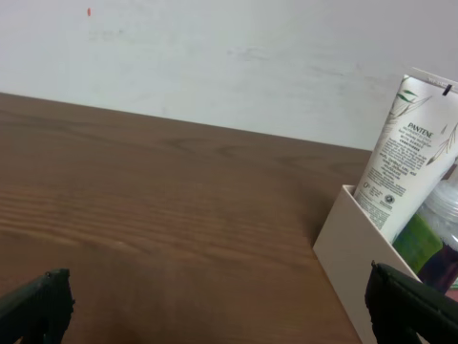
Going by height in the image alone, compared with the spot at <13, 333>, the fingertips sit higher.
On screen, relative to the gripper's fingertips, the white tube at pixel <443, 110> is higher.
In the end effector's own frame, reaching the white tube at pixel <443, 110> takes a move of 7.0 in right, 0.4 in up and 6.4 in forward.
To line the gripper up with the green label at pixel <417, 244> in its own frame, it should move 7.3 in right and 4.2 in down.
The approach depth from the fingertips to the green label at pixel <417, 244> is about 5.9 in.
